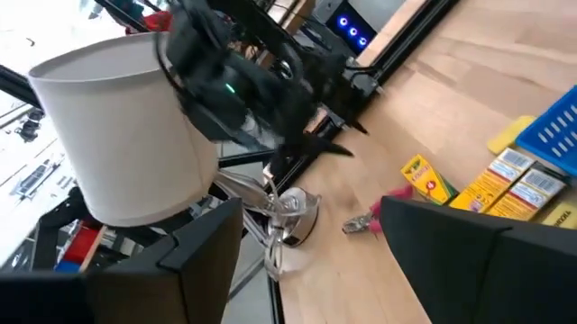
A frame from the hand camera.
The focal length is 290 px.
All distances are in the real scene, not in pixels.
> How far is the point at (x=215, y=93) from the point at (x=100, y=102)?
~16.6 centimetres
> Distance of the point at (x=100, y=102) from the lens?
~35.0 centimetres
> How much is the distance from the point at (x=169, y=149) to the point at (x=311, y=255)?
~32.0 centimetres
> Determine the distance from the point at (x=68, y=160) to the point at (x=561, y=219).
~58.0 centimetres
